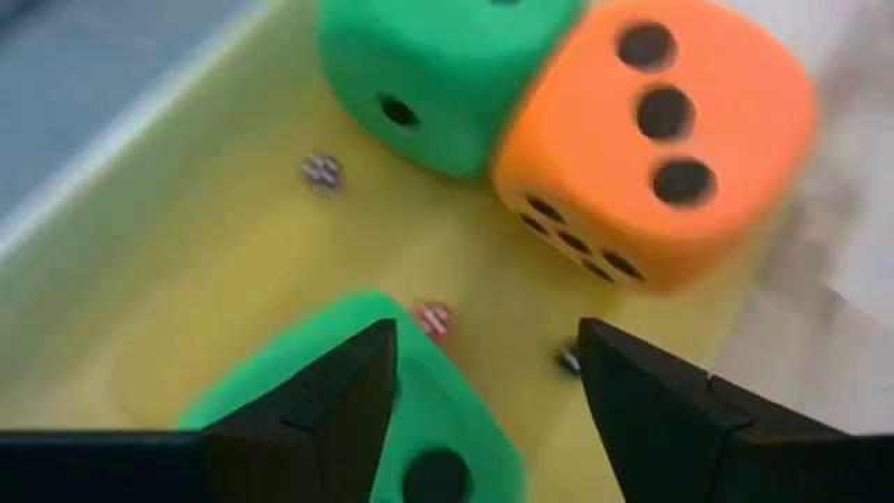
1. Listing the orange die at 657,133 and the green die at 436,405 by position from left to right, someone accidentally reversed the order. Which ended up last, the green die at 436,405 or the orange die at 657,133?
the green die
2. Reading the scene right to left like a line of text, which comes first, the orange die at 657,133 or the green die at 436,405?
the orange die
3. Turn the image a quarter turn anticlockwise: which of the green die at 436,405 or the orange die at 657,133 is then nearer the left-hand edge?
the orange die
